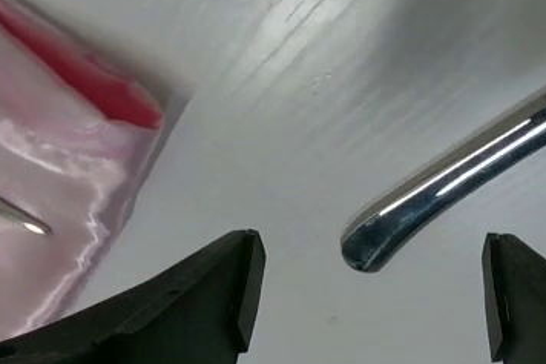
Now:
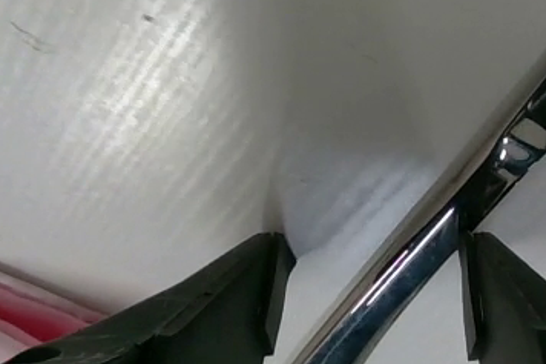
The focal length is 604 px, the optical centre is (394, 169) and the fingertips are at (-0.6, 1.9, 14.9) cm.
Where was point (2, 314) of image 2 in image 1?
[23, 36]
